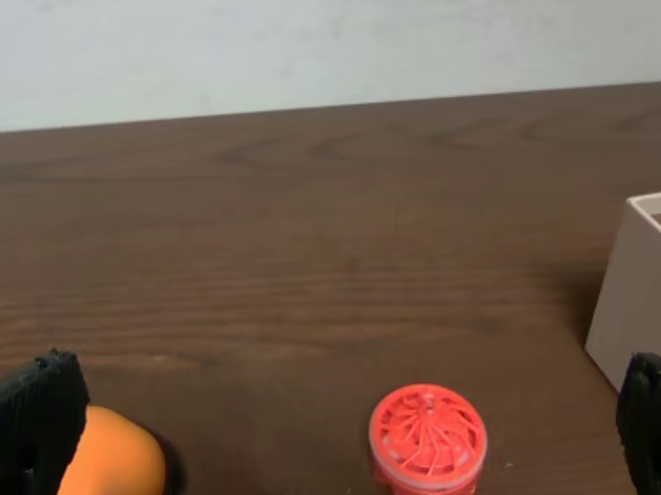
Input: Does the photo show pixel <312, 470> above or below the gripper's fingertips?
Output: Pixel <312, 470> appears below the gripper's fingertips in the photo.
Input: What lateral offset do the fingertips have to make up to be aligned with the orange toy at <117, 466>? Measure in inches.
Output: About 3.3in to the left.
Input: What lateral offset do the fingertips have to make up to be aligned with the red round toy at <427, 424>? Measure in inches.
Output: About 1.5in to the right.
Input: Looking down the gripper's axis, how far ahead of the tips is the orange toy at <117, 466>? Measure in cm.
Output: About 7.2cm along the axis.
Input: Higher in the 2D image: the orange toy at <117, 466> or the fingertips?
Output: In the 2D image, the fingertips appear higher than the orange toy at <117, 466>.
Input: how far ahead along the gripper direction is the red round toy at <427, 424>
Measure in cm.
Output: Close to 10.7cm.
